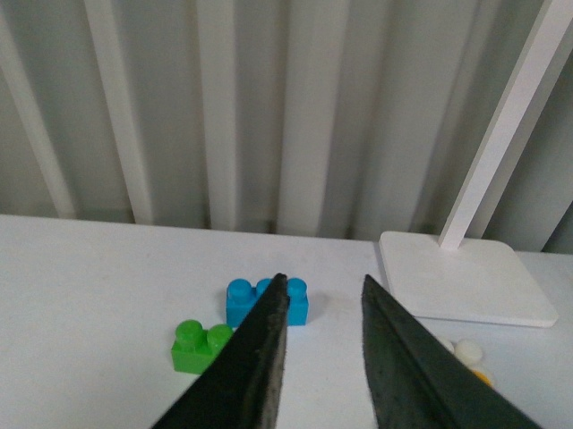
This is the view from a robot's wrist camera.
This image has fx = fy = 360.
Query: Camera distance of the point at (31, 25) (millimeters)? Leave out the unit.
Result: 492
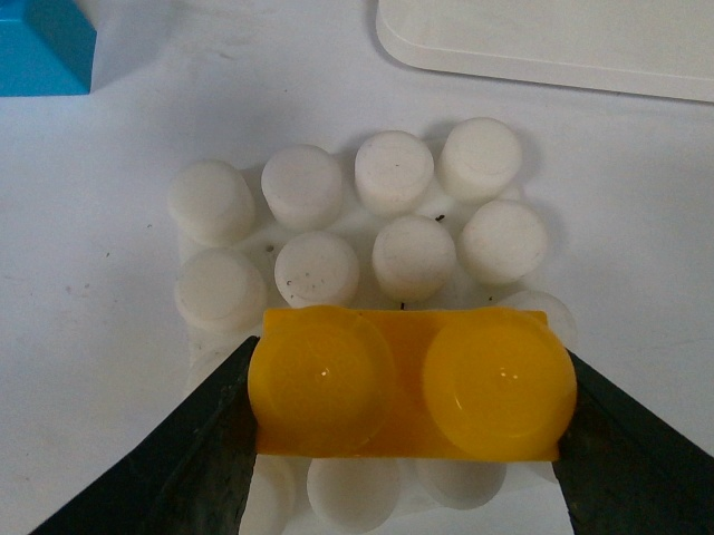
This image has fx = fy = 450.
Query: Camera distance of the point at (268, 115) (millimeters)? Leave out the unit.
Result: 182
